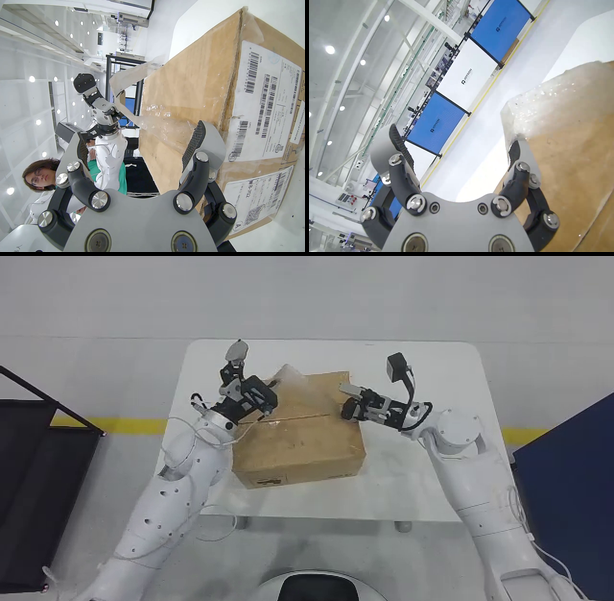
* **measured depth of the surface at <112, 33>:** 4.99 m
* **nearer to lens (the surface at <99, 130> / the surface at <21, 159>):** the surface at <99, 130>
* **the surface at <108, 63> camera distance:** 1.15 m
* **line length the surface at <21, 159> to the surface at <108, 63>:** 4.88 m
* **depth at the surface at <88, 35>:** 5.18 m
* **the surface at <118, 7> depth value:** 3.37 m
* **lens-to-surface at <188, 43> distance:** 0.42 m
